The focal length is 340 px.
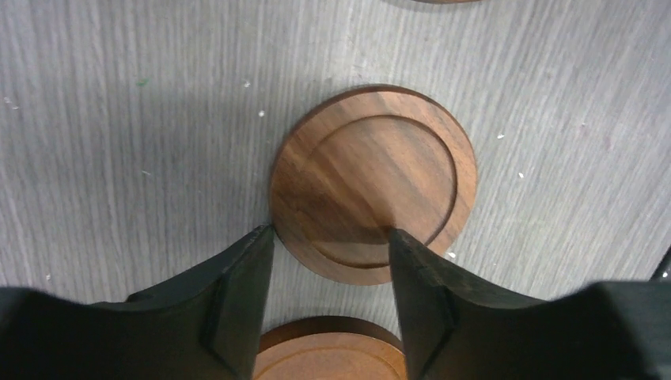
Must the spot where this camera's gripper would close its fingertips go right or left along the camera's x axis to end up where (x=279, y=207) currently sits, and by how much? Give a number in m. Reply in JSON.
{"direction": "left", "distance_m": 0.020}

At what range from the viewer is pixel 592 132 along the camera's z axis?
0.155 m

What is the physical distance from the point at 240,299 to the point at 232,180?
0.056 meters

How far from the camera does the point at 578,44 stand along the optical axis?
0.454 ft

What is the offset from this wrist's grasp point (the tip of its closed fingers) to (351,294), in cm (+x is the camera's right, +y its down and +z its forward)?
(1.1, 3.3, 2.1)

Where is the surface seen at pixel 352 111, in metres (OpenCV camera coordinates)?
(0.007, -0.031, 0.129)

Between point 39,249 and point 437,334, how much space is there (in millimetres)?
159

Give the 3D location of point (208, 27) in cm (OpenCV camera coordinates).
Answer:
(-4.4, -5.8, 11.8)

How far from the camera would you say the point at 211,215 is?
145 millimetres

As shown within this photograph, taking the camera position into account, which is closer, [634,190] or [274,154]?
[274,154]

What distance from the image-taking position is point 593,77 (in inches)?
5.71

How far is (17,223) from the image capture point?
135mm

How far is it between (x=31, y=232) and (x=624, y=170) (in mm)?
267

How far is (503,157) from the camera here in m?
0.153

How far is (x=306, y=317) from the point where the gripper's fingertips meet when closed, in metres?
0.052

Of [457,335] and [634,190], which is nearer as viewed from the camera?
[457,335]

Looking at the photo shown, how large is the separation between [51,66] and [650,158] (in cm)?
25.7

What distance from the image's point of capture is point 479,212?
0.163 m

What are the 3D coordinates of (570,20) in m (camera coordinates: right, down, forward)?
(0.093, -0.068, 0.134)

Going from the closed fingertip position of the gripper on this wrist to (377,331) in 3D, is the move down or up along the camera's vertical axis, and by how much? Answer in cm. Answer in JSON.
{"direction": "down", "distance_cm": 5.3}

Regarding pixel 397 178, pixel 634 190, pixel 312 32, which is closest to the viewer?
pixel 312 32

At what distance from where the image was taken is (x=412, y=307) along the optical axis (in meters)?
0.102

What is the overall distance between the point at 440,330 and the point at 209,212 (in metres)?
0.105

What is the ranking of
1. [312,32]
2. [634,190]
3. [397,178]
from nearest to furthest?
[312,32], [397,178], [634,190]

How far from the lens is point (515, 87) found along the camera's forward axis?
142 mm

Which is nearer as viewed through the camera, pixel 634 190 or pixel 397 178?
pixel 397 178

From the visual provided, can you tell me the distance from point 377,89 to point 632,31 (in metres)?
0.110
